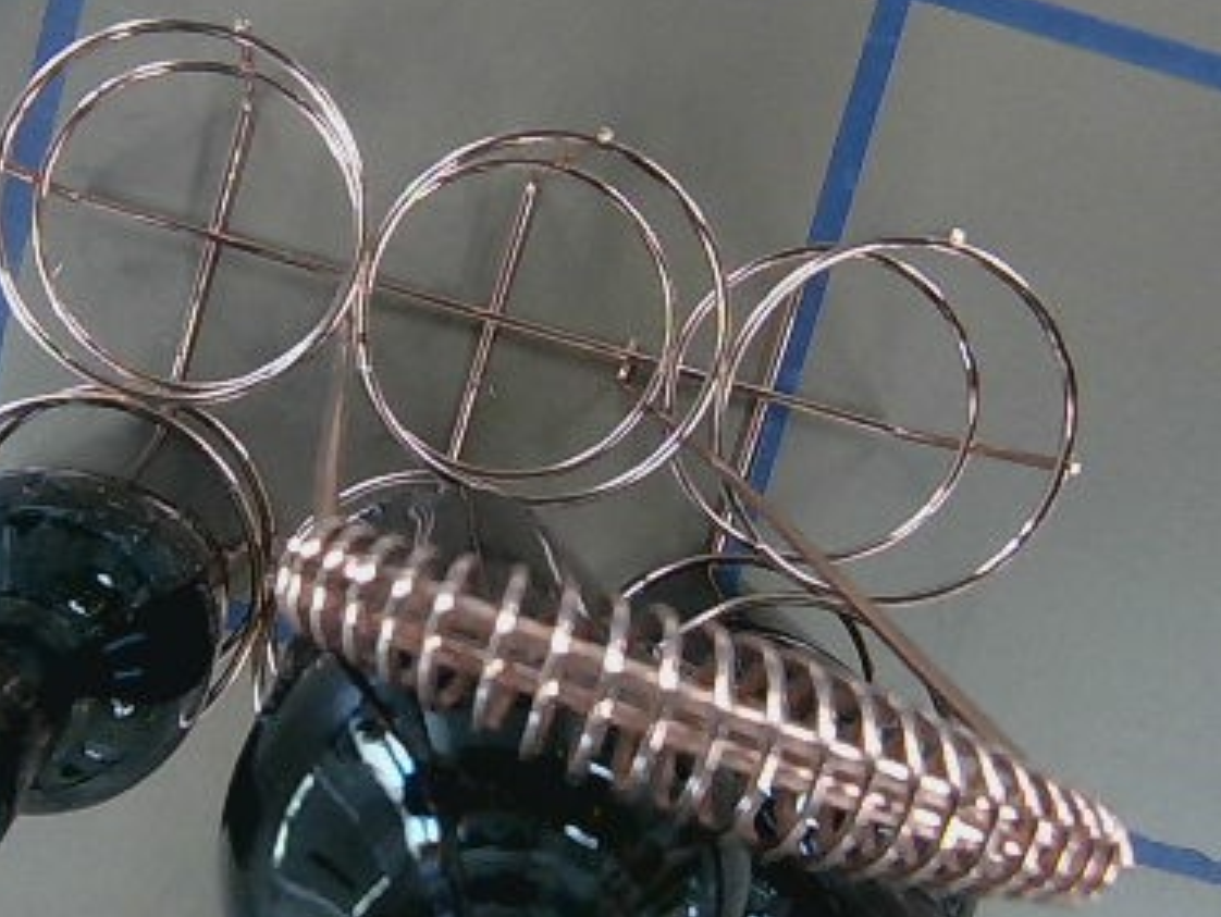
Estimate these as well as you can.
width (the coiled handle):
20mm
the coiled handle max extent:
93mm
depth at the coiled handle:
152mm
